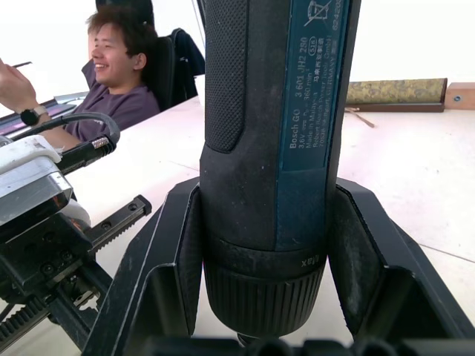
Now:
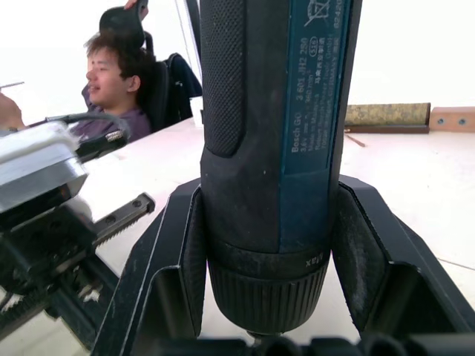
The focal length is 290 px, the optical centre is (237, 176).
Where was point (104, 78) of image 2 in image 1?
[110, 56]
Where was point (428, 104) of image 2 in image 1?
[445, 79]
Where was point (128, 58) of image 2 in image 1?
[135, 36]
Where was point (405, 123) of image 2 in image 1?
[419, 101]
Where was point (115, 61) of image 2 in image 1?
[121, 38]
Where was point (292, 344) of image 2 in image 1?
on the gripper
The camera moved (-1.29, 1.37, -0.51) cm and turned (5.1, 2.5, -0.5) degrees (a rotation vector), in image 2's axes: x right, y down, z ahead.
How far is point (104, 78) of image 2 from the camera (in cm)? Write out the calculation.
In image 1: (110, 56)
Lens distortion: small
Corrected for the turn = (110, 56) rotated by (-5.1, -2.5, 0.5) degrees = (100, 82)
Disparity in x = 100 - 104 = -4 px, too small to triangulate
Estimated depth ≈ 89.8 cm
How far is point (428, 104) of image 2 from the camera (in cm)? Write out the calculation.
In image 1: (445, 79)
Lens distortion: small
Corrected for the turn = (445, 79) rotated by (-5.1, -2.5, 0.5) degrees = (422, 111)
Disparity in y = 111 - 104 = 7 px, too small to triangulate
Estimated depth ≈ 48.6 cm
